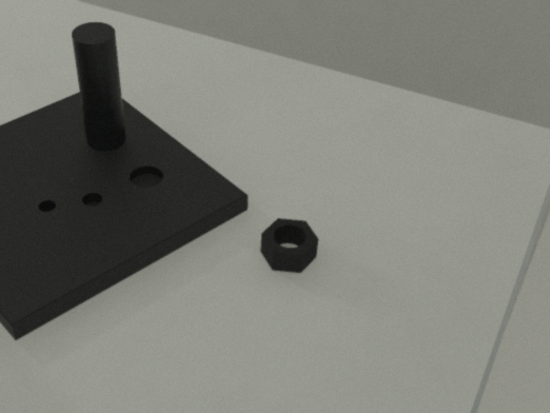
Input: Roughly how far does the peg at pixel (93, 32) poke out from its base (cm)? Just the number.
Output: 5.2
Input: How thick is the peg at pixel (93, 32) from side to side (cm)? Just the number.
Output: 1.7
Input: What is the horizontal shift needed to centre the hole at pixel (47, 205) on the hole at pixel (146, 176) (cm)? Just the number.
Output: 4.3
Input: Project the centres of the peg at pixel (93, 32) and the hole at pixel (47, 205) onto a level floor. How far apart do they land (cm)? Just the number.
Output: 4.8
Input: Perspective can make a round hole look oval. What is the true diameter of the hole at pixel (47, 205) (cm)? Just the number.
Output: 0.7
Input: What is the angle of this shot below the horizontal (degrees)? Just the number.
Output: 42
